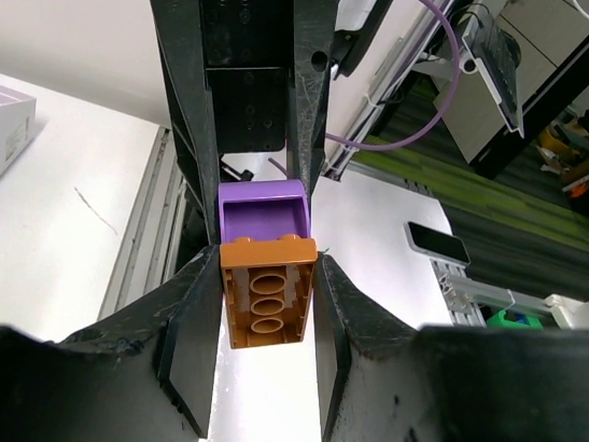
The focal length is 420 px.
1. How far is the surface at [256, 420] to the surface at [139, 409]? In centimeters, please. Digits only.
48.4
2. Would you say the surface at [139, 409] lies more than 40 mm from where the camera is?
yes
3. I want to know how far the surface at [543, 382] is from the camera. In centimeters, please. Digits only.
3.2
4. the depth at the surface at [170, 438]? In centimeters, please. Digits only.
7.8
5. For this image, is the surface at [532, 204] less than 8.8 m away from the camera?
yes
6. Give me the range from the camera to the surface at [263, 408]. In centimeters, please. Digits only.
51.4
